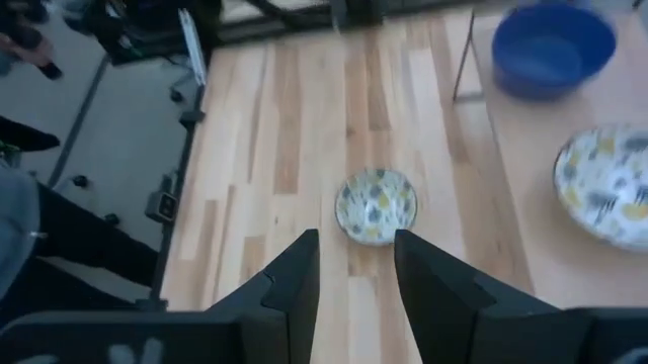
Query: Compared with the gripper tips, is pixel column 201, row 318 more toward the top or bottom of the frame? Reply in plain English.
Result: Pixel column 201, row 318 is closer to the bottom edge than the gripper tips.
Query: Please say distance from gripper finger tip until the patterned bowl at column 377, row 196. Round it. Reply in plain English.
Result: Around 42 cm to the patterned bowl at column 377, row 196.
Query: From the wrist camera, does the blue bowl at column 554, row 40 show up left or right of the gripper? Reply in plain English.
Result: Looks like right.
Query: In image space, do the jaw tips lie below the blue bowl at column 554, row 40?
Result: Yes.
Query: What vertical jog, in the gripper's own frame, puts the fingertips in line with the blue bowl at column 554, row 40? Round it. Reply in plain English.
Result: Go 8 cm up.
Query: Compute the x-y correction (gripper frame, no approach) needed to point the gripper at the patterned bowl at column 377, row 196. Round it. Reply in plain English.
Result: It's 7 cm right and 15 cm down.
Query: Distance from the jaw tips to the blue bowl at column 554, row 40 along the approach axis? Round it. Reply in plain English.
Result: Roughly 34 cm.
